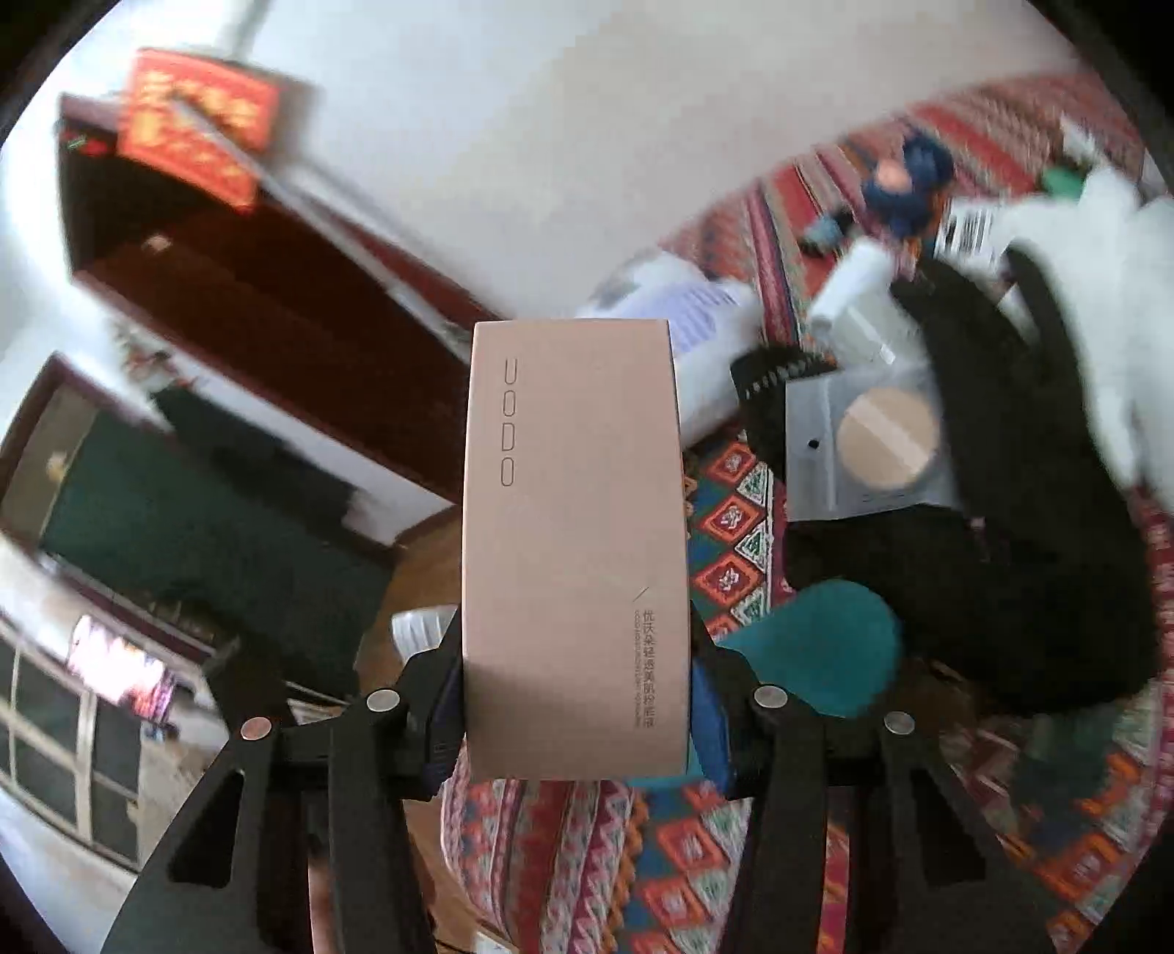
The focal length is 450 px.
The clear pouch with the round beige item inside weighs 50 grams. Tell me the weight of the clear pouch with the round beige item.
50 grams
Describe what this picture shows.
A black gripper holds a pale pink box above a colourful patterned cloth strewn with dark fabric, small packages and other items, with a white wall, a dark red-brown piece of furniture and a red sign in the background.
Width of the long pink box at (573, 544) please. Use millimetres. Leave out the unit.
50
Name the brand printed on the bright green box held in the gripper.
The box is pale pink; it says UODO.
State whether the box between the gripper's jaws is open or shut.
Shut
